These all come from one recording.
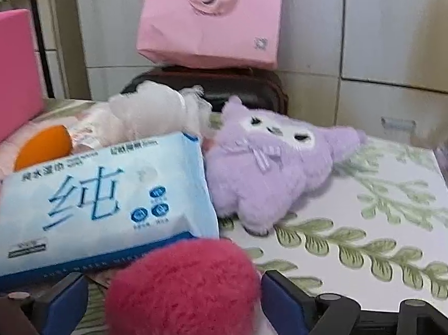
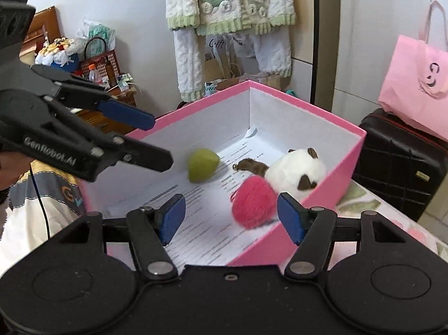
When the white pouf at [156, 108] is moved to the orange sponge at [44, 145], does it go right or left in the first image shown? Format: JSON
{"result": "left"}
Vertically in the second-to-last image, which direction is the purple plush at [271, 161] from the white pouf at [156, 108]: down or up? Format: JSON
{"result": "down"}
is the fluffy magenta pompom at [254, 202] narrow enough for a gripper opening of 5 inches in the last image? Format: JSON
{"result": true}
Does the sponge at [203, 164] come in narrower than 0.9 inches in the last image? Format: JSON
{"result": false}
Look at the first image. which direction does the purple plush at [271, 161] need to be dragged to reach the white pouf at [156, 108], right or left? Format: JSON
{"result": "left"}
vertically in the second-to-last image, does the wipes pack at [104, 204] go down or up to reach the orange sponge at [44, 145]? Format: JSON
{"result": "up"}
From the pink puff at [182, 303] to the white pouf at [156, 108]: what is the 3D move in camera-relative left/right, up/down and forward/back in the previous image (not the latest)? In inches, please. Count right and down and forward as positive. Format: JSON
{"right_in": -0.5, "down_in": -3.7, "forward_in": 4.9}
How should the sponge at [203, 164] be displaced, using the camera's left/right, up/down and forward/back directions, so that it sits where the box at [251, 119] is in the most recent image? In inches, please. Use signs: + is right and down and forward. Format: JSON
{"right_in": 2.9, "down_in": -2.8, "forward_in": 3.0}
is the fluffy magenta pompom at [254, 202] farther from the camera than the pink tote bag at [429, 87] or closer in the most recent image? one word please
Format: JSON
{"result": "closer"}
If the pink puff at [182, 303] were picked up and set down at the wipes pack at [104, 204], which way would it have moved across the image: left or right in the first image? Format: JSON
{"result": "left"}
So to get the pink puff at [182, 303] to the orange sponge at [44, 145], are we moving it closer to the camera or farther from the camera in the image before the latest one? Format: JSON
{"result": "farther"}
